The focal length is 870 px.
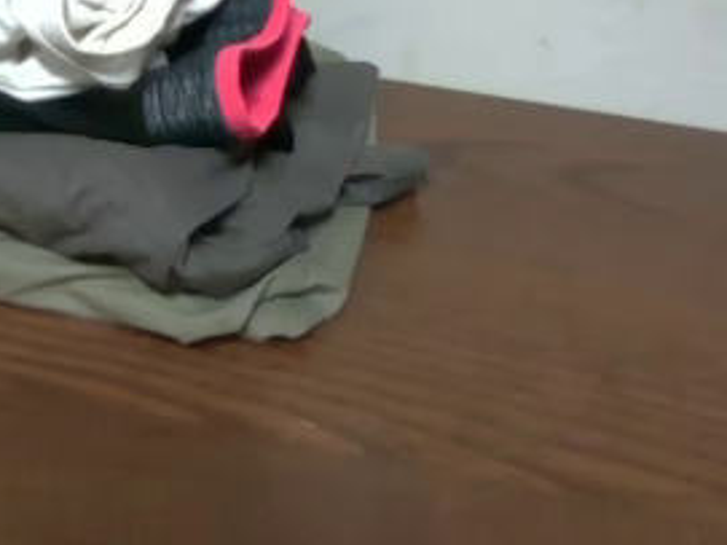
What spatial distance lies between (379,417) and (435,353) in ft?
0.155

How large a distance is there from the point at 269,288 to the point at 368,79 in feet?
0.683

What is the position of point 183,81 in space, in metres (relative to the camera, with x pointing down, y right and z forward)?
(-0.082, -0.077, 0.368)

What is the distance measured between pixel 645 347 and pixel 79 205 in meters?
0.254

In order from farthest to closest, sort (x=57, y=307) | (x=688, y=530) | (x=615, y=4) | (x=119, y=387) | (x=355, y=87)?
1. (x=615, y=4)
2. (x=355, y=87)
3. (x=57, y=307)
4. (x=119, y=387)
5. (x=688, y=530)

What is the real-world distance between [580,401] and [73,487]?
0.657ft

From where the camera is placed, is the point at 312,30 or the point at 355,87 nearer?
the point at 355,87

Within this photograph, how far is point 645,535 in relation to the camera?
1.025ft

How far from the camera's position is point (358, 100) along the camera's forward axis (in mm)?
515

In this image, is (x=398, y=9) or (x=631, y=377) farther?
(x=398, y=9)

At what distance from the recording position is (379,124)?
553 millimetres

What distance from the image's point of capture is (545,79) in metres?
0.604

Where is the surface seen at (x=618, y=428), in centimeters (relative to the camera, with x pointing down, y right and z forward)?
(6.2, 10.2, 35.4)

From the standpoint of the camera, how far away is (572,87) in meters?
0.604

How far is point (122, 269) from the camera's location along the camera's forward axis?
366 millimetres

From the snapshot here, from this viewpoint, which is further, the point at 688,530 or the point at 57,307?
the point at 57,307

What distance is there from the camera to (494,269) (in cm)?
43.6

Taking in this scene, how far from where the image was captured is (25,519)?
0.948 ft

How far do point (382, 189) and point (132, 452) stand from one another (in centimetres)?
20.2

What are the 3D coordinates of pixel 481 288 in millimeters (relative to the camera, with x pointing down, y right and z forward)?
(7, 56, 422)

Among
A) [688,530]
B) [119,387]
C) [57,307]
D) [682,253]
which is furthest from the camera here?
[682,253]

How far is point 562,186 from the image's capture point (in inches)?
20.22

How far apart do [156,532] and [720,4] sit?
18.81 inches
